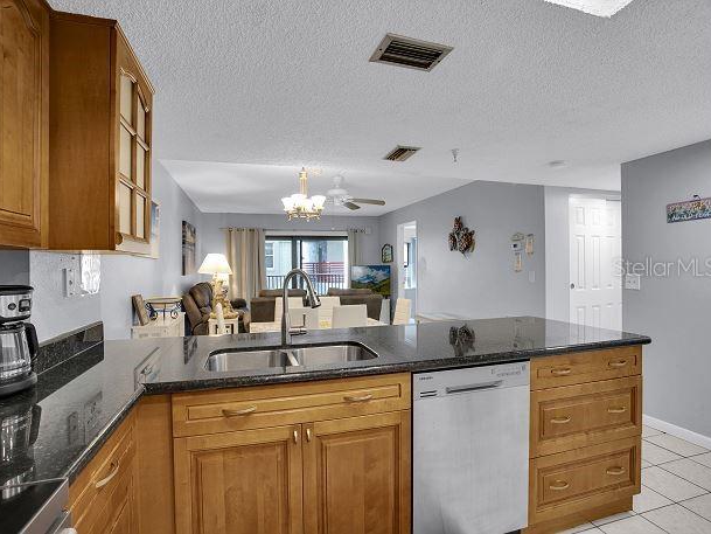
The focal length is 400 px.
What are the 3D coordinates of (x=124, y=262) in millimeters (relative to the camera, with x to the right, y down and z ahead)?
(-1893, -38, 3251)

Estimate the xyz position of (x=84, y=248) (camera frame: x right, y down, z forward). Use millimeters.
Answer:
(-927, -64, 1356)

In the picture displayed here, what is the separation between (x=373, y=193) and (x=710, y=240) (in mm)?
4528

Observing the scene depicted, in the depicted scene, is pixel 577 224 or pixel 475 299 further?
pixel 475 299

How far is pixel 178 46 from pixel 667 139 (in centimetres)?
309

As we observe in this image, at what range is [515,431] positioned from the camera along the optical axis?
1.78m

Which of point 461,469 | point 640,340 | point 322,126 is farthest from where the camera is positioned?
point 322,126

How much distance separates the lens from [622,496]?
2.07 m

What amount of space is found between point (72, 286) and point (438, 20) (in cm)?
189

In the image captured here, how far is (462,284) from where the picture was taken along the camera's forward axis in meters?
6.16

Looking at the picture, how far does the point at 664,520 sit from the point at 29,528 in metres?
2.68

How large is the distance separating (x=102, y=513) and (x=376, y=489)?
96 centimetres

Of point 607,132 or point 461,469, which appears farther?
point 607,132

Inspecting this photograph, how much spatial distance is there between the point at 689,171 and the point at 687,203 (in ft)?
0.78

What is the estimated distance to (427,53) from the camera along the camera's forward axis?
161 centimetres

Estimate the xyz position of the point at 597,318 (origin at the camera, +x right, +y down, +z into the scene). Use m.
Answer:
(2.90, 0.62, 4.86)

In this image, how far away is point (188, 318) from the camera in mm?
4998

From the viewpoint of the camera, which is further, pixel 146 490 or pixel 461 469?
pixel 461 469

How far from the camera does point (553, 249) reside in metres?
4.56

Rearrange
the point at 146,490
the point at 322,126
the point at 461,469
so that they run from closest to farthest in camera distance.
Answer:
the point at 146,490 → the point at 461,469 → the point at 322,126

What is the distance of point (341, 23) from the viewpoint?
56.0 inches

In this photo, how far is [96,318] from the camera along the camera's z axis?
2097mm

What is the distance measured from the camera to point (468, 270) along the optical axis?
6.01 metres
